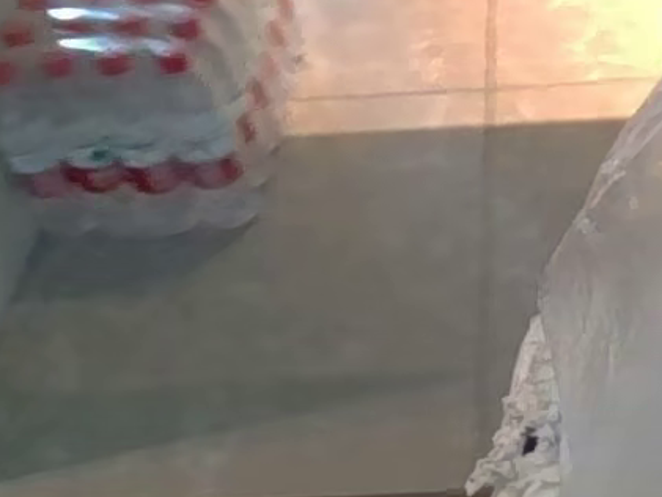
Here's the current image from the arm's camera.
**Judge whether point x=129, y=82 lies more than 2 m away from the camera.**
No.

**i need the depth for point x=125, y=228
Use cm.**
~123.0 cm.

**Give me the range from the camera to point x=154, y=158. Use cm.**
~116.0 cm.

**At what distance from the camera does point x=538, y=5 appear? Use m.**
~1.464 m.

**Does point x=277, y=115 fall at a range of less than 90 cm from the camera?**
No.

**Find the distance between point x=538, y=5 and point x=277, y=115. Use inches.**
~16.5 in.

